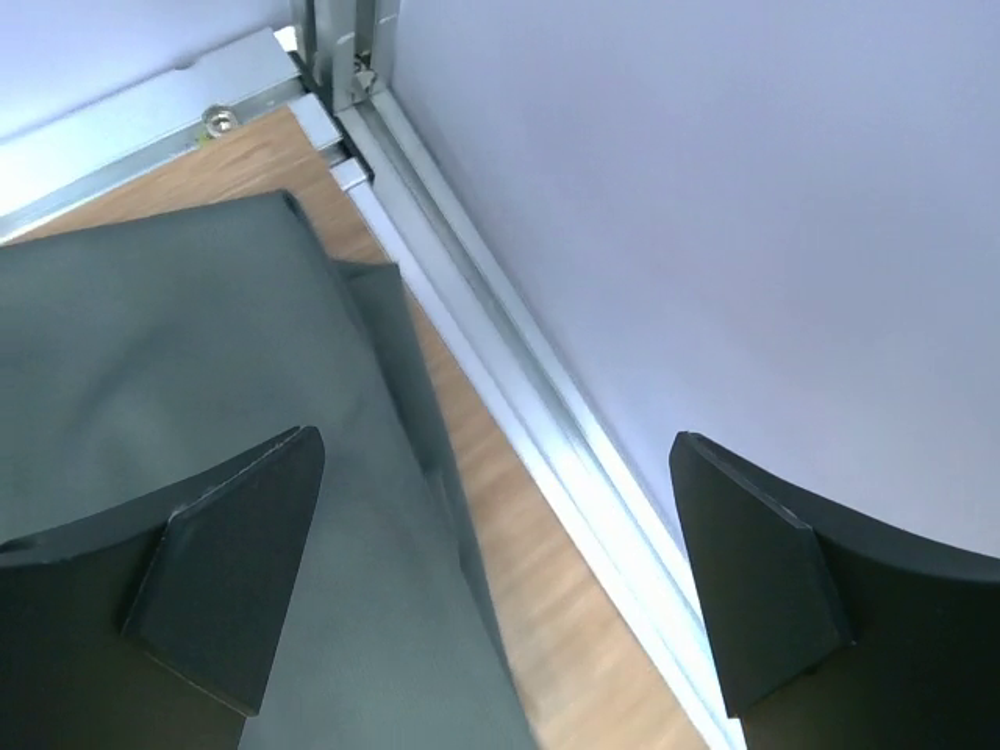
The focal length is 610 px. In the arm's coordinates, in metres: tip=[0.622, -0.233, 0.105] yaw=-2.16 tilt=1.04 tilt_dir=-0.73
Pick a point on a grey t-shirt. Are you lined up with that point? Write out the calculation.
Grey t-shirt: pixel (172, 422)
Going straight down, the gripper lands at: (446, 454)
Gap right in the image ≈ -0.089 m
Gap up in the image ≈ 0.009 m
Image right, in the arm's axes = (cos(yaw), sin(yaw)) = (cos(-2.16), sin(-2.16)) = (-0.556, -0.831)
Image up, in the arm's axes = (-sin(yaw), cos(yaw)) = (0.831, -0.556)
Move = gap right × image right + gap up × image up = -0.089 × (-0.556, -0.831) + 0.009 × (0.831, -0.556) = (0.057, 0.069) m
Target = tip + move = (0.622, -0.233) + (0.057, 0.069) = (0.679, -0.164) m
Length of the move = √(0.057² + 0.069²) = 0.089 m
Lined up (within 0.02 m)? 0.089 ≥ 0.02, so no
